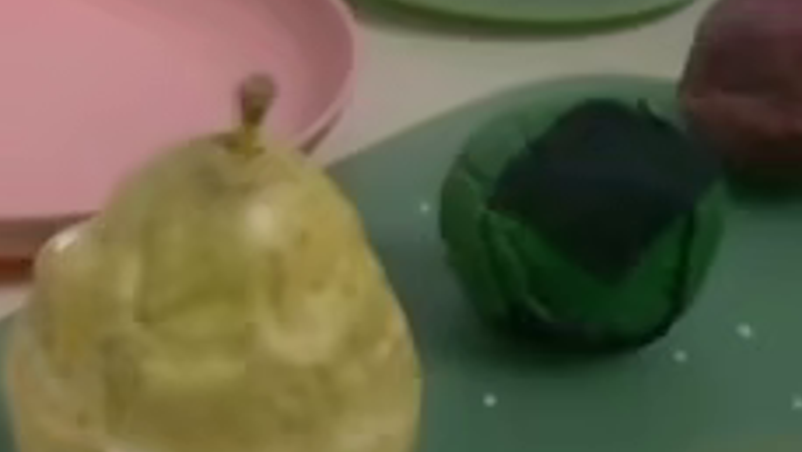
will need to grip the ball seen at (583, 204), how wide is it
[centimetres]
Best guess: 5.9 cm.

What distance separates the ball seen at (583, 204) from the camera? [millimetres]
I'd say 281 mm.

